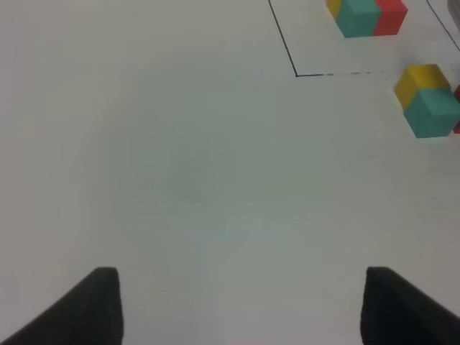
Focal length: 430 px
- Sideways, where's the teal cube near 432,114 compared to the fingertips? Roughly is fine.
- Right: 8 inches.
- Is the gripper going to be short of the teal cube near 432,114 even after moving 21 inches in the direction it points? (Y/N)
- N.
- Determine if the yellow block near 419,77 is positioned left of the end effector. (Y/N)
- N.
